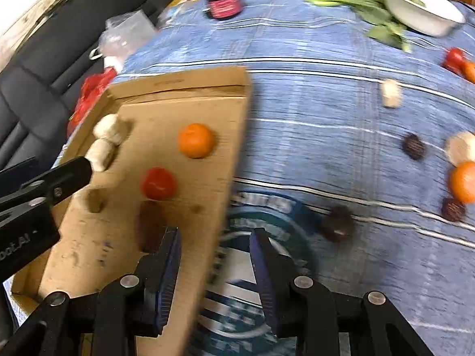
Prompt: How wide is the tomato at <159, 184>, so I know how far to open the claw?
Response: approx. 2.9 cm

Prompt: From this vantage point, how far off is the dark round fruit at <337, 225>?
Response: approx. 15.6 cm

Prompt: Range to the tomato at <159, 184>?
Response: approx. 21.0 cm

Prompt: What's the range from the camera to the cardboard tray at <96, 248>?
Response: approx. 21.9 cm

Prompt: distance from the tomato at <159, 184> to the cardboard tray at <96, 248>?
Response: approx. 9.7 cm

